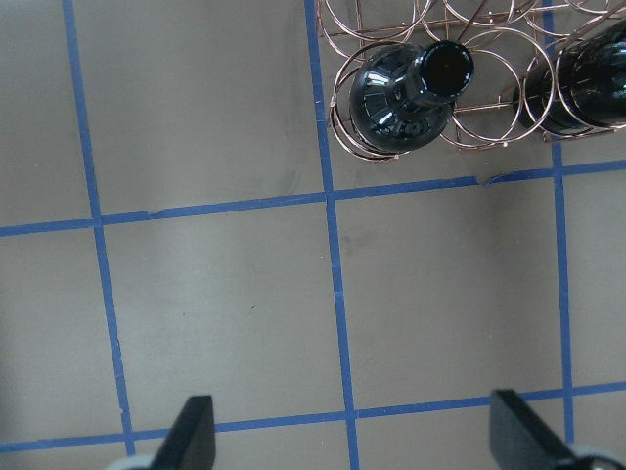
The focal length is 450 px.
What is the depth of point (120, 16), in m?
0.45
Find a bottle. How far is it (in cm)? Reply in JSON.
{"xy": [407, 87], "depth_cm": 25.3}
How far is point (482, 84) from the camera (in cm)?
45.6
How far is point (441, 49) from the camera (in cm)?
21.4
